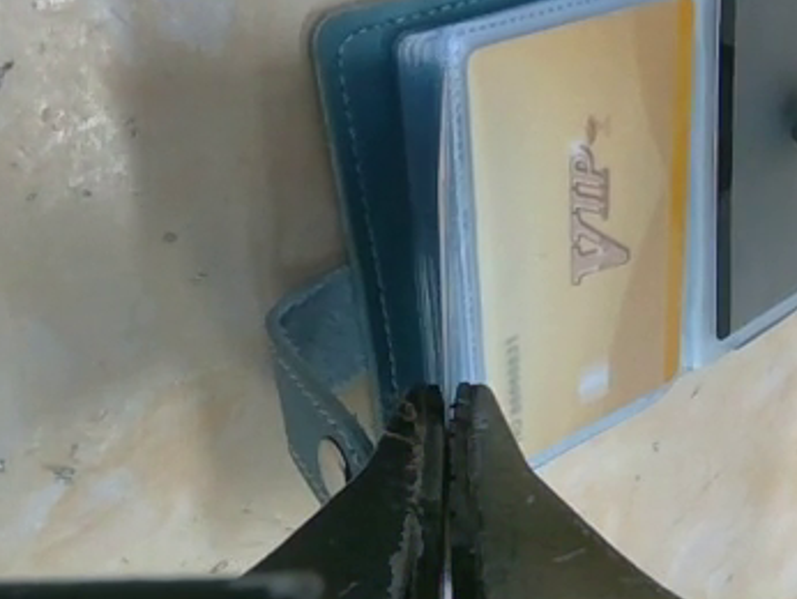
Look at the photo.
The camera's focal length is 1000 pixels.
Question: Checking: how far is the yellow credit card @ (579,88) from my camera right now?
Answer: roughly 0.177 m

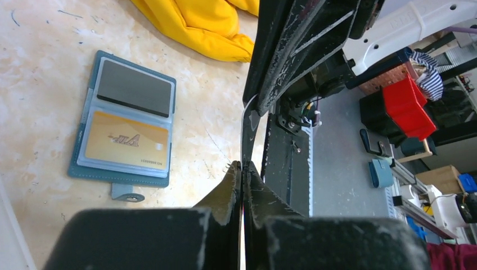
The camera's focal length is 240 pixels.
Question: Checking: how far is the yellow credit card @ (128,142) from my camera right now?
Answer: roughly 0.273 m

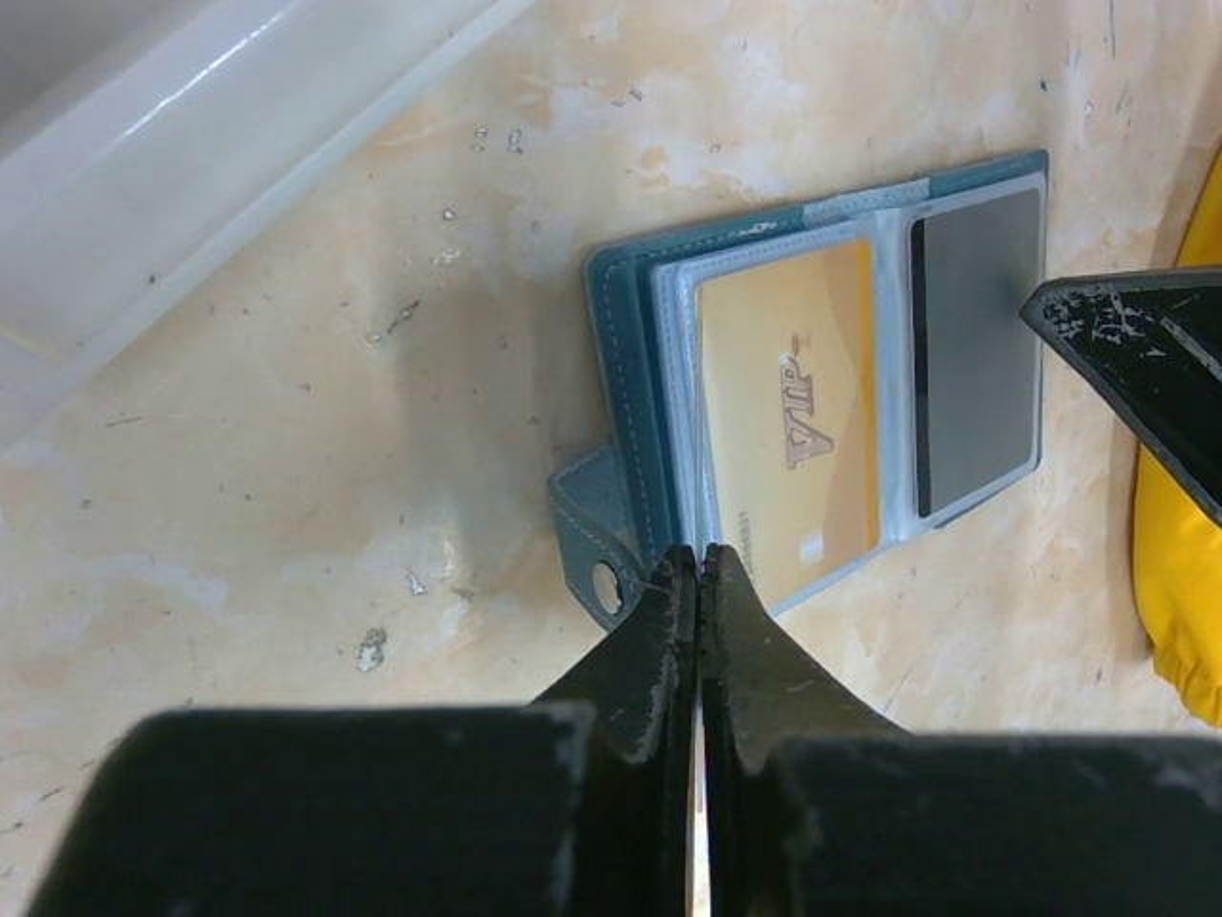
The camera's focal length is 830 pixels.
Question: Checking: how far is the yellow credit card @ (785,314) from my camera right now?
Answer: roughly 0.188 m

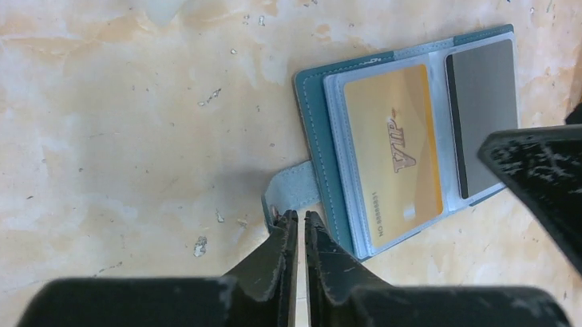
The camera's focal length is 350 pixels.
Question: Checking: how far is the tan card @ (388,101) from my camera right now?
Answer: roughly 0.170 m

